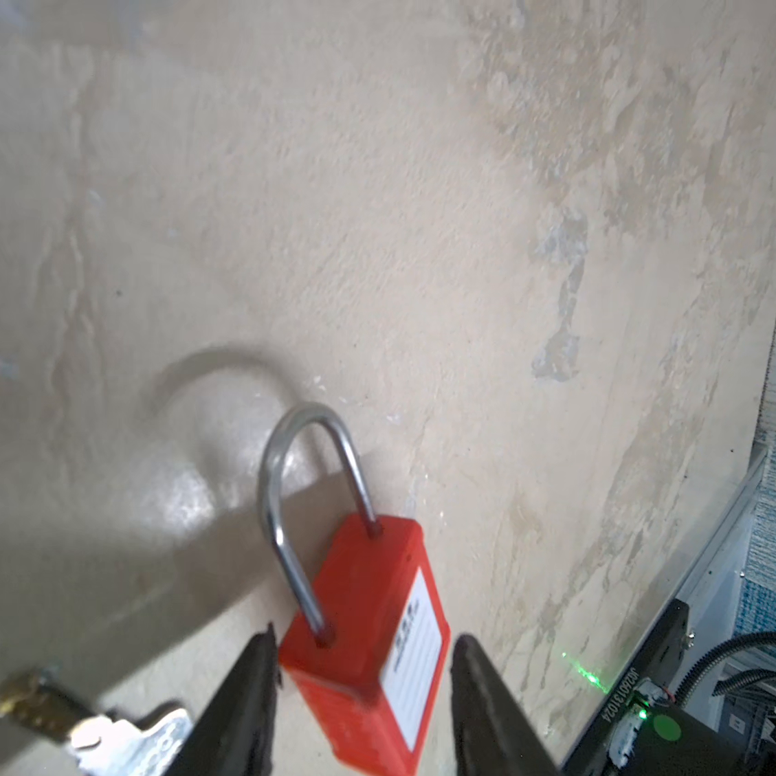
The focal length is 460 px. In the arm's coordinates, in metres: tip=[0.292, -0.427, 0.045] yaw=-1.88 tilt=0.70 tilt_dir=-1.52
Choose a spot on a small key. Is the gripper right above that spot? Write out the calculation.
Small key: pixel (125, 754)
Where the gripper would land: (363, 665)
Offset right in the picture ~ -0.039 m
Offset up in the picture ~ -0.019 m
Picture right, in the arm's axes = (cos(yaw), sin(yaw)) = (cos(-1.88), sin(-1.88)) = (-0.304, -0.953)
Picture up, in the arm's axes = (-sin(yaw), cos(yaw)) = (0.953, -0.304)
Move = offset right * picture right + offset up * picture up = -0.039 * (-0.304, -0.953) + (-0.019) * (0.953, -0.304) = (-0.006, 0.043) m
New position = tip + move = (0.292, -0.427) + (-0.006, 0.043) = (0.286, -0.384) m
Length of the move = sqrt((-0.006)**2 + 0.043**2) = 0.043 m
Lined up (within 0.02 m)? 0.043 >= 0.02, so no
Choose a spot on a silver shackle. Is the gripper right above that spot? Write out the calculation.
Silver shackle: pixel (335, 431)
Where the gripper would land: (363, 665)
Offset right in the picture ~ 0.008 m (measured in the arm's xy plane; from this camera angle, the point appears left of the landing spot)
Offset up in the picture ~ 0.040 m
Picture right, in the arm's axes = (cos(yaw), sin(yaw)) = (cos(-1.88), sin(-1.88)) = (-0.304, -0.953)
Picture up, in the arm's axes = (-sin(yaw), cos(yaw)) = (0.953, -0.304)
Move = offset right * picture right + offset up * picture up = 0.008 * (-0.304, -0.953) + 0.040 * (0.953, -0.304) = (0.036, -0.020) m
New position = tip + move = (0.292, -0.427) + (0.036, -0.020) = (0.328, -0.447) m
Length of the move = sqrt(0.036**2 + (-0.020)**2) = 0.041 m
Lined up (within 0.02 m)? 0.041 >= 0.02, so no
